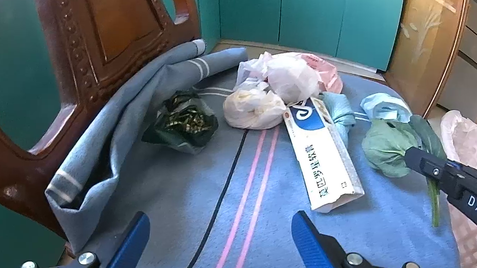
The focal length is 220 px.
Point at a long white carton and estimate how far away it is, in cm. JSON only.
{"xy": [332, 180], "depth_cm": 17.7}
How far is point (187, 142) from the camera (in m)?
0.220
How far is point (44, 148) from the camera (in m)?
0.134
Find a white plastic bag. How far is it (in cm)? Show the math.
Location: (251, 107)
Edge pixels: (224, 102), (285, 107)
Size in the image = sqrt((285 - 224)^2 + (107 - 102)^2) = 61 px
Real size: about 7.0 cm
Depth = focal length * real size / size in the image = 220 * 7.0 / 61 = 25.2 cm
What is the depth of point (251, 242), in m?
0.173
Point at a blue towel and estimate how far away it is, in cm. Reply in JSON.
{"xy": [219, 208], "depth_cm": 19.8}
